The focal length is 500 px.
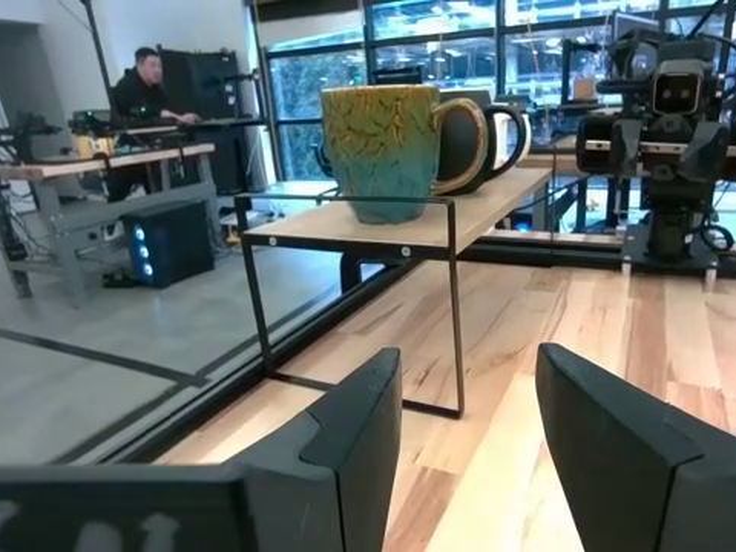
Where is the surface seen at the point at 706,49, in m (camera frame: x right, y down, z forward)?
(0.372, -0.250, 0.510)

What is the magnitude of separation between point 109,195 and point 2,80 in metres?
1.495

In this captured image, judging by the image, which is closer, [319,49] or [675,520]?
[675,520]

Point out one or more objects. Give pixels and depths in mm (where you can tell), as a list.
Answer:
- olive-tan mug [384,131]: 391 mm
- dark mug [473,138]: 397 mm
- shelf [431,207]

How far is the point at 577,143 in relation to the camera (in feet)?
1.806

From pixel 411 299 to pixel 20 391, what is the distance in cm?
216.9

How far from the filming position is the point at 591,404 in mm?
74

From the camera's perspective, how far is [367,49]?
401.8cm

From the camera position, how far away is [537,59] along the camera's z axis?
3549 millimetres

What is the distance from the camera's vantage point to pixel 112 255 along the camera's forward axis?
336.9 cm

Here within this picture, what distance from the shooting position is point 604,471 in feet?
0.232

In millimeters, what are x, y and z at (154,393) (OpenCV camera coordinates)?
(-836, 463, 2045)

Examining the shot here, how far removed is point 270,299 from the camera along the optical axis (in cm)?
288.5

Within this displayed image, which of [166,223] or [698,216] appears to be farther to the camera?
[166,223]

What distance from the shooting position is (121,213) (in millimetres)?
3119

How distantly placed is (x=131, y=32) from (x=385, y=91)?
446.3 centimetres

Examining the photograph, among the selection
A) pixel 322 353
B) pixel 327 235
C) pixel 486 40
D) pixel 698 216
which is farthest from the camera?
pixel 486 40

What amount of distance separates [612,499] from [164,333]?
8.956 ft
